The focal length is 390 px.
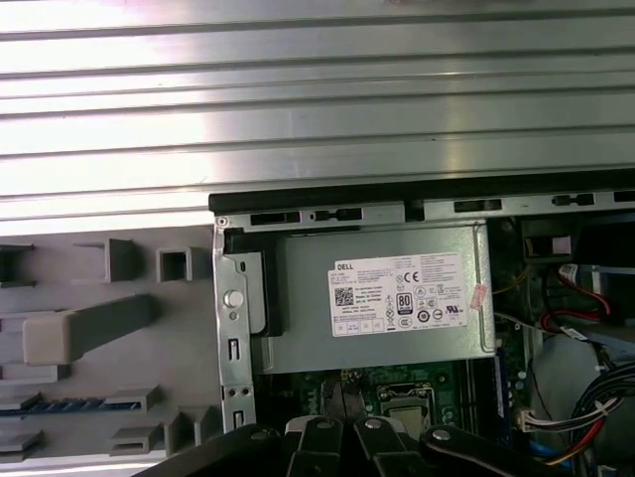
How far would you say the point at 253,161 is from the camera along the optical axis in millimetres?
382

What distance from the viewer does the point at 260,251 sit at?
0.212m

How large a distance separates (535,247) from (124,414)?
37.2 cm

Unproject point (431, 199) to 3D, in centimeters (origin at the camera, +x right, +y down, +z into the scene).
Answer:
(6.3, -2.4, 21.5)

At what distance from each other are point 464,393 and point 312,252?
0.777 ft

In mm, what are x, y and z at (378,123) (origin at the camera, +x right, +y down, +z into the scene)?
(61, -118, 386)

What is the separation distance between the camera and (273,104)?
0.384 m

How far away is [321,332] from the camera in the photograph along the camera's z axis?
22.2cm

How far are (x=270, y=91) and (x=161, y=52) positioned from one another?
11.5 cm

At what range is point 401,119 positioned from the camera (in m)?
0.386

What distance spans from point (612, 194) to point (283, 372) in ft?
0.689

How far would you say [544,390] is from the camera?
37.0 cm

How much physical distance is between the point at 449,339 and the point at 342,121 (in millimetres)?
243

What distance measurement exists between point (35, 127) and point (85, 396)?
264 millimetres

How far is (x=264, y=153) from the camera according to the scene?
38.2 cm

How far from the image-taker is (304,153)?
383 mm

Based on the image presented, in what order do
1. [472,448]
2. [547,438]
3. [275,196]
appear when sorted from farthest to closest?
[547,438], [275,196], [472,448]

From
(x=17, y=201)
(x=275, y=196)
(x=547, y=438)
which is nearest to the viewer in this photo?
(x=275, y=196)

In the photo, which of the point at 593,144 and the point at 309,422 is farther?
the point at 593,144

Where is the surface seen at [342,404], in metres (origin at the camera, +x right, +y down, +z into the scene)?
(0.024, 0.147, 0.358)

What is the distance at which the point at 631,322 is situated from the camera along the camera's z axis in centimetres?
28.6

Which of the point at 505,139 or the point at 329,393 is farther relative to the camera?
the point at 505,139

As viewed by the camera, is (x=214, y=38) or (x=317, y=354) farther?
(x=214, y=38)
